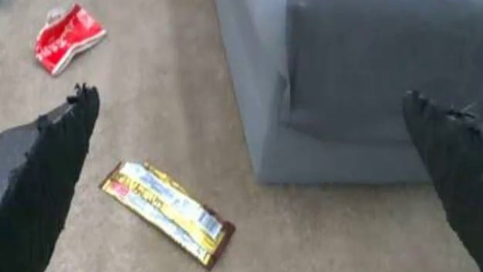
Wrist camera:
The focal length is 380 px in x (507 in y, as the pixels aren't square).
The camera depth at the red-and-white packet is 81.7 cm.
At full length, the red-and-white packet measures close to 14.7 cm.
